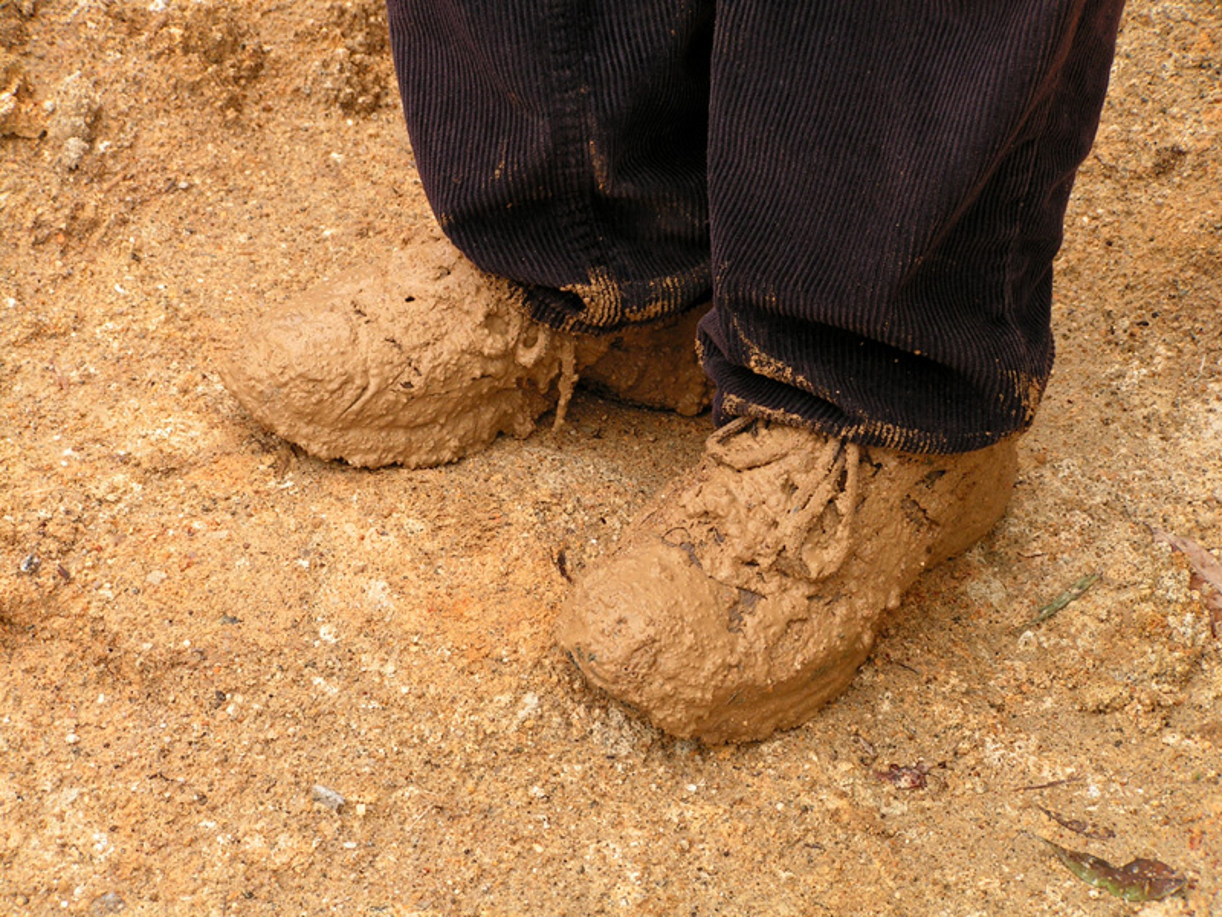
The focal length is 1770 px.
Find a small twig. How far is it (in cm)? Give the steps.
Pixel: (1062, 601)
Endpoints: (1016, 630), (1099, 575)
Apparent span = √((1099 - 1016)² + (630 - 575)²) = 100 px
True span ≈ 5.7 cm
Depth = focal length · true span / apparent span = 1770 · 5.7 / 100 = 100.9 cm
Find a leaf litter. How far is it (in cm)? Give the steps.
Pixel: (1121, 878)
Endpoints: (1037, 836), (1183, 887)
Apparent span = √((1183 - 1037)² + (887 - 836)²) = 155 px
True span ≈ 7.6 cm
Depth = focal length · true span / apparent span = 1770 · 7.6 / 155 = 86.8 cm
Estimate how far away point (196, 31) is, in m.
1.263
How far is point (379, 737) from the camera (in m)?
0.926
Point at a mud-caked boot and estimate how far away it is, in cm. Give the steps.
Pixel: (439, 362)
Endpoints: (219, 367), (695, 358)
Apparent span = √((695 - 219)² + (367 - 358)²) = 476 px
True span ≈ 28.0 cm
Depth = focal length · true span / apparent span = 1770 · 28.0 / 476 = 104.1 cm
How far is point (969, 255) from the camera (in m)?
0.896
